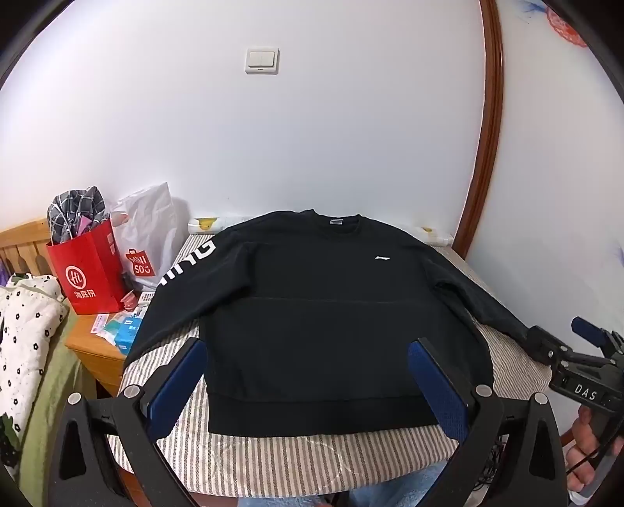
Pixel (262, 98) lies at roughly 51.1 centimetres from the camera.
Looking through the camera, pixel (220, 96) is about 48.6 centimetres away.
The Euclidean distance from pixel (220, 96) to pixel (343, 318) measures 63.0 centimetres.
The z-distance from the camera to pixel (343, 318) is 42.2 centimetres.
